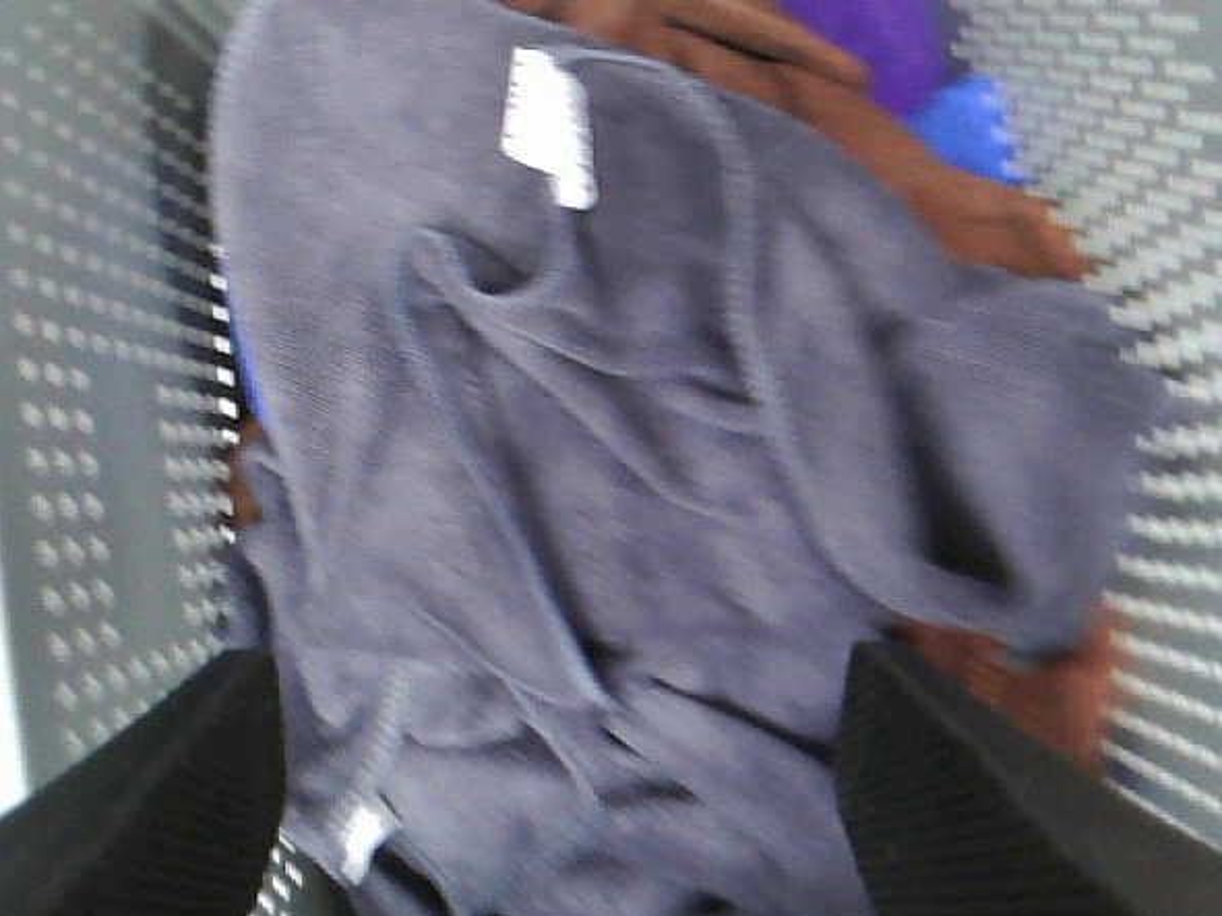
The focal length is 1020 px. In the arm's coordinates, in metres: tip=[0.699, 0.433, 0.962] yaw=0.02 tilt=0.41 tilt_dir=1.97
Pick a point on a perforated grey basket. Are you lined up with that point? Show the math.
Perforated grey basket: pixel (87, 414)
Going straight down, the gripper lands at: (636, 577)
Offset right in the picture ≈ -0.132 m
Offset up in the picture ≈ 0.042 m
Picture right, in the arm's axes = (cos(yaw), sin(yaw)) = (cos(0.02), sin(0.02)) = (1.000, 0.020)
Picture up, in the arm's axes = (-sin(yaw), cos(yaw)) = (-0.020, 1.000)
Move = offset right × picture right + offset up × picture up = -0.132 × (1.000, 0.020) + 0.042 × (-0.020, 1.000) = (-0.133, 0.039) m
Target = tip + move = (0.699, 0.433) + (-0.133, 0.039) = (0.566, 0.472) m
Length of the move = √((-0.133)² + 0.039²) = 0.139 m
Lined up (within 0.02 m)? 0.139 ≥ 0.02, so no
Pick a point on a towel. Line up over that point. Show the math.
Towel: pixel (602, 476)
Going straight down, the gripper lands at: (636, 577)
Offset right in the picture ≈ -0.009 m
Offset up in the picture ≈ 0.027 m
Picture right, in the arm's axes = (cos(yaw), sin(yaw)) = (cos(0.02), sin(0.02)) = (1.000, 0.020)
Picture up, in the arm's axes = (-sin(yaw), cos(yaw)) = (-0.020, 1.000)
Move = offset right × picture right + offset up × picture up = -0.009 × (1.000, 0.020) + 0.027 × (-0.020, 1.000) = (-0.010, 0.027) m
Target = tip + move = (0.699, 0.433) + (-0.010, 0.027) = (0.689, 0.460) m
Length of the move = √((-0.010)² + 0.027²) = 0.029 m
Lined up already (within 0.02 m)? 0.029 ≥ 0.02, so no
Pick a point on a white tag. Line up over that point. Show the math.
White tag: pixel (544, 125)
Going straight down, the gripper lands at: (636, 577)
Offset right in the picture ≈ -0.020 m
Offset up in the picture ≈ 0.109 m
Picture right, in the arm's axes = (cos(yaw), sin(yaw)) = (cos(0.02), sin(0.02)) = (1.000, 0.020)
Picture up, in the arm's axes = (-sin(yaw), cos(yaw)) = (-0.020, 1.000)
Move = offset right × picture right + offset up × picture up = -0.020 × (1.000, 0.020) + 0.109 × (-0.020, 1.000) = (-0.022, 0.109) m
Target = tip + move = (0.699, 0.433) + (-0.022, 0.109) = (0.677, 0.542) m
Length of the move = √((-0.022)² + 0.109²) = 0.111 m
Lined up already (within 0.02 m)? 0.111 ≥ 0.02, so no
